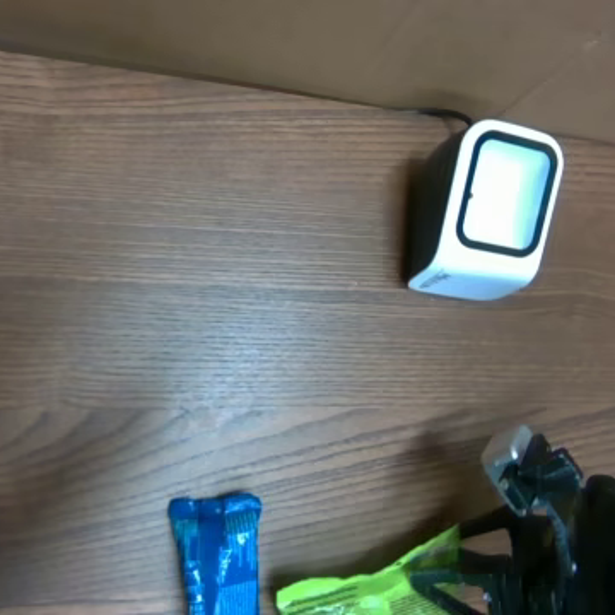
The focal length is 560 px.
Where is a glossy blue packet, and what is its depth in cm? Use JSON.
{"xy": [214, 521], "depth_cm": 36.8}
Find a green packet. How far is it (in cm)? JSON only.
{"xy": [385, 583], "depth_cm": 38.7}
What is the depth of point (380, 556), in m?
0.420
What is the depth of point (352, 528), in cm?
41.7
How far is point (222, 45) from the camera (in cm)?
41.1
